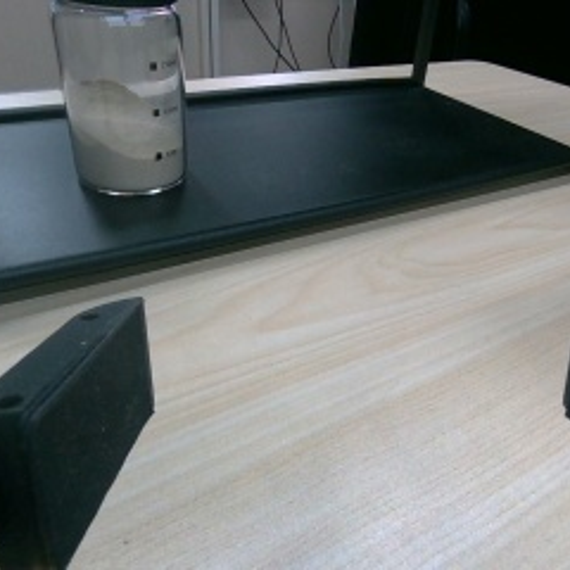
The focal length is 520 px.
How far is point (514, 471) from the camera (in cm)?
15.8
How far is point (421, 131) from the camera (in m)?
0.384
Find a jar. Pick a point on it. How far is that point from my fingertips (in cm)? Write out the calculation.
Where the fingertips would meet: pixel (361, 319), depth ≈ 11.4 cm
Jar: pixel (117, 34), depth ≈ 21.9 cm
Forward = object depth - fingertip depth = 21.9 - 11.4 = 10.5 cm
Right of the fingertips ≈ -9.5 cm
Down from the fingertips ≈ -11.4 cm
Straight-line distance = √(forward² + right² + down²) = √(10.5² + (-9.5)² + (-11.4)²) = 18.2 cm
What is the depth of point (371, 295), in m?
0.226
